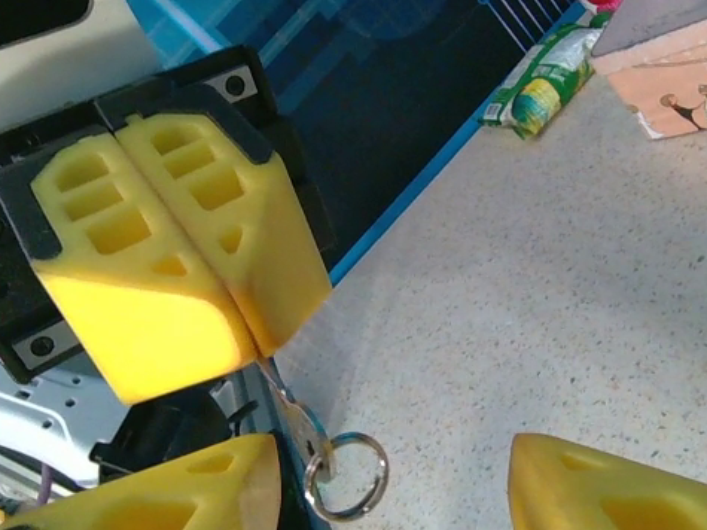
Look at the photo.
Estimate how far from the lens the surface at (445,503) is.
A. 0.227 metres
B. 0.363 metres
B

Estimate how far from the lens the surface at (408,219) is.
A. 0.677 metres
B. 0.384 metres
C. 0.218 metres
A

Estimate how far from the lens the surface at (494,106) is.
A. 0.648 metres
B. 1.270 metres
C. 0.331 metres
A

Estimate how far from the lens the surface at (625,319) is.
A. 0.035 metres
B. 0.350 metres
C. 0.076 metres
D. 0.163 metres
B

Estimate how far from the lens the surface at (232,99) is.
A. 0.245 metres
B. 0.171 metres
B

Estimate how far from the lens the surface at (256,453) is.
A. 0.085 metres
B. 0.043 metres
A

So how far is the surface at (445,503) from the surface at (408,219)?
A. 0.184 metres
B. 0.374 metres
B

